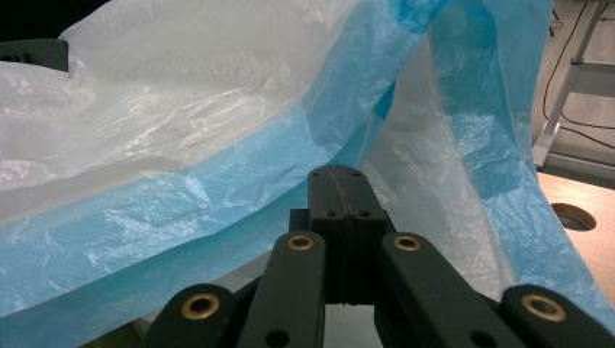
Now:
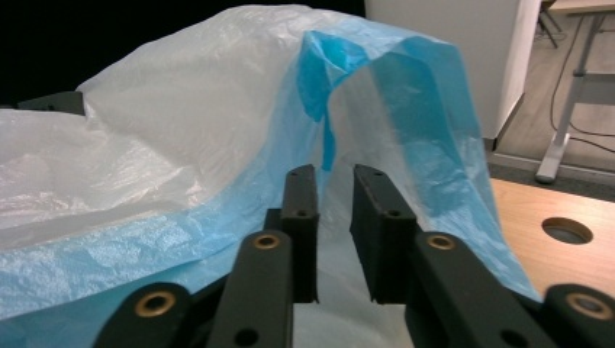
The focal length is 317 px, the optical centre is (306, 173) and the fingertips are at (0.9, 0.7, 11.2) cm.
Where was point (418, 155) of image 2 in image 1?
[468, 128]
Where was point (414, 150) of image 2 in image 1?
[463, 121]
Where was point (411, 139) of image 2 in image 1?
[460, 110]
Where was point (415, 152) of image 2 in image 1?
[464, 124]
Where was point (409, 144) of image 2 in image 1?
[458, 114]
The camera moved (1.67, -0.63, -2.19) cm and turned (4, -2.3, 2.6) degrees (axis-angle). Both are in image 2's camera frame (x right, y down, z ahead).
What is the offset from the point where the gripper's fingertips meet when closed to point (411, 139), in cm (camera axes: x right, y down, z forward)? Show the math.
Same point in image 1: (460, 110)
Lens distortion: small
Without the rotation = (460, 110) rotated by (-4, 2.3, -2.6) degrees = (471, 124)
Parallax in x = 471 - 411 = 60 px
Pixels from centre = 471 - 306 = 165 px
Depth = (focal length × move right - pixels from centre × move ahead) / parallax = (317 × 1.67 - 165 × (-2.19)) / 60 = (529.39 - (-361.35)) / 60 = 890.74 / 60 = 14.8 cm
Right of the camera = (x - centre x) × depth / focal length = (411 - 306) × 14.8 / 317 = 4.9 cm
Down from the camera = (y - centre y) × depth / focal length = (139 - 173) × 14.8 / 317 = -1.6 cm
From the fingertips = (right, down, depth) - fingertips = (4.9, -1.6, 14.8) - (0.9, 0.7, 11.2) = (4.0, -2.3, 3.6) cm
Between the fingers? no
